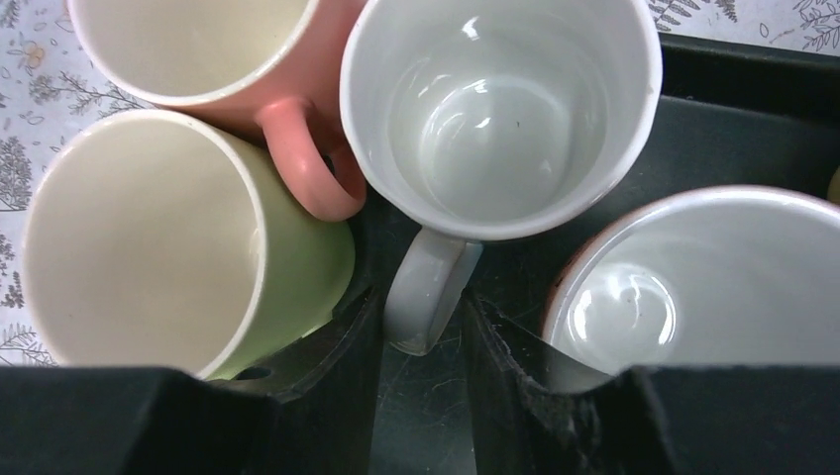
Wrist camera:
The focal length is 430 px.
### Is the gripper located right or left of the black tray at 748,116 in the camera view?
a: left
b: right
a: left

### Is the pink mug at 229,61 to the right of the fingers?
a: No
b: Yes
a: No

